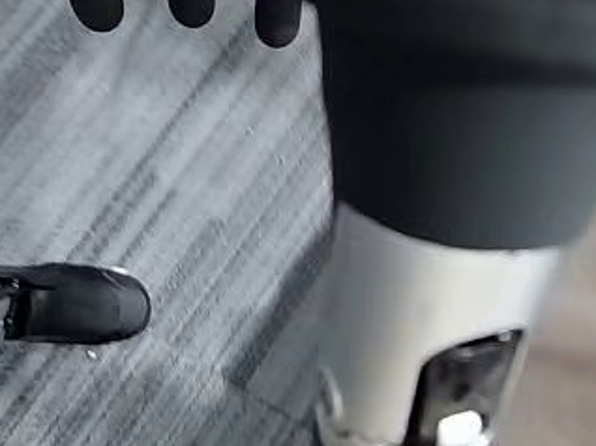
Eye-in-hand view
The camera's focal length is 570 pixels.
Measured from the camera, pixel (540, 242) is 65 millimeters away.
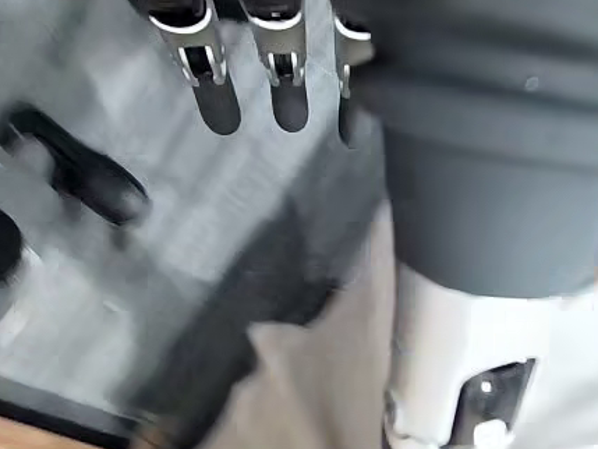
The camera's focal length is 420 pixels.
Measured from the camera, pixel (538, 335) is 70 millimeters away.
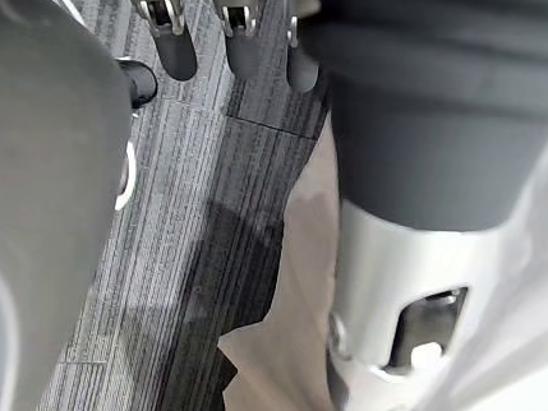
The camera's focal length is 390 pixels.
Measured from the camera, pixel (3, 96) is 86 millimeters away.
